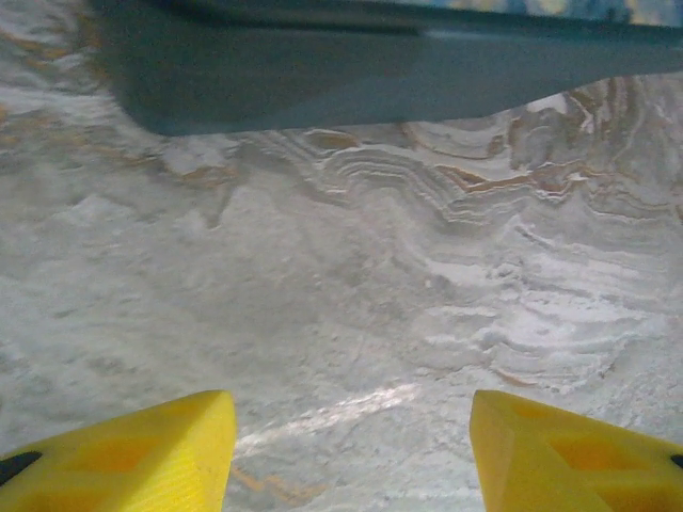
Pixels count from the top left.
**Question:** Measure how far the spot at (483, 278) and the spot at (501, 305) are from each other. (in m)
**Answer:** 0.014 m

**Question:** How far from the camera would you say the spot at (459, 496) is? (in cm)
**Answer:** 15.7 cm

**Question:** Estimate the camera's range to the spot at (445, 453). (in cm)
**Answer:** 15.2 cm

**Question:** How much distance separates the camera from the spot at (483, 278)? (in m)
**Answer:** 0.154 m

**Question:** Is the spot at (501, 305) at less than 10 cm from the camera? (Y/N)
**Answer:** N

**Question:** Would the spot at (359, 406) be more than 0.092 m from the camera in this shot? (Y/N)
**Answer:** Y

